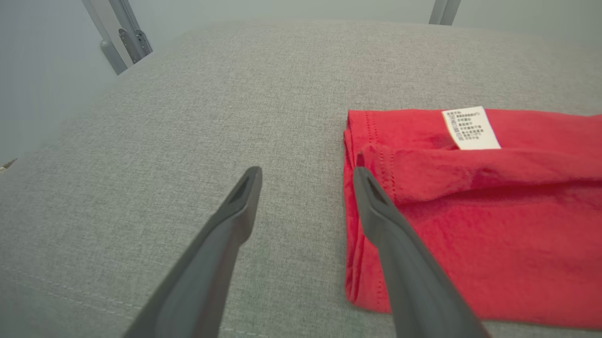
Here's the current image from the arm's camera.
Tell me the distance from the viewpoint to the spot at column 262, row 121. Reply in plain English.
In camera coordinates, the spot at column 262, row 121 has a depth of 19.2 centimetres.

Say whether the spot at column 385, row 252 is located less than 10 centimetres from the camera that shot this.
yes

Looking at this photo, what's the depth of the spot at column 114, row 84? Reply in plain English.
In camera coordinates, the spot at column 114, row 84 has a depth of 25.1 centimetres.

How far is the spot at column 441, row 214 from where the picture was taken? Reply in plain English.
From where the picture was taken, the spot at column 441, row 214 is about 13.2 centimetres away.

